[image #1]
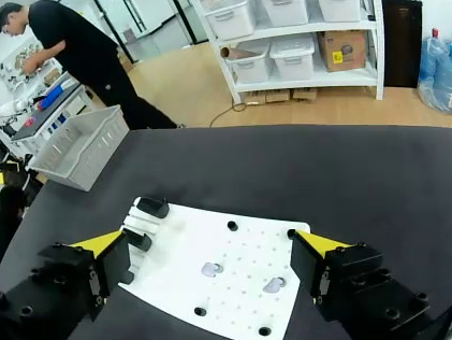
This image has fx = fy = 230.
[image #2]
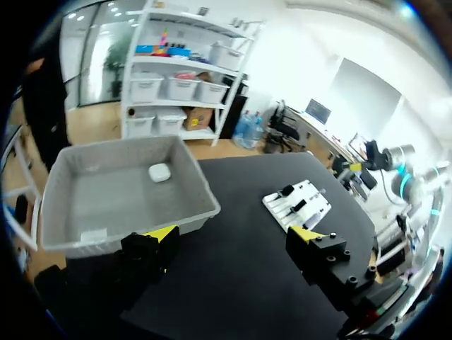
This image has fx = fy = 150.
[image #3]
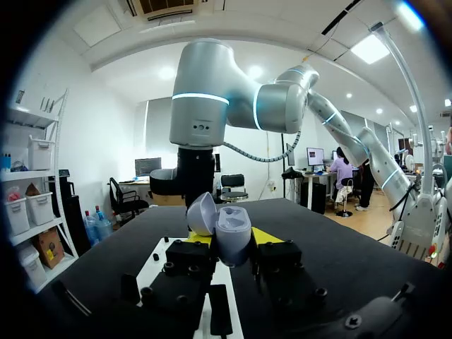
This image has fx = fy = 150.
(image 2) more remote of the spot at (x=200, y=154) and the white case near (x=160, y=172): The spot at (x=200, y=154).
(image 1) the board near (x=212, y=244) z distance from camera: 292mm.
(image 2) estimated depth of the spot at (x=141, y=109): 1299mm.
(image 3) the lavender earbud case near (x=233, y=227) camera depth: 99mm.
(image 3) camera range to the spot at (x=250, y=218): 482mm.
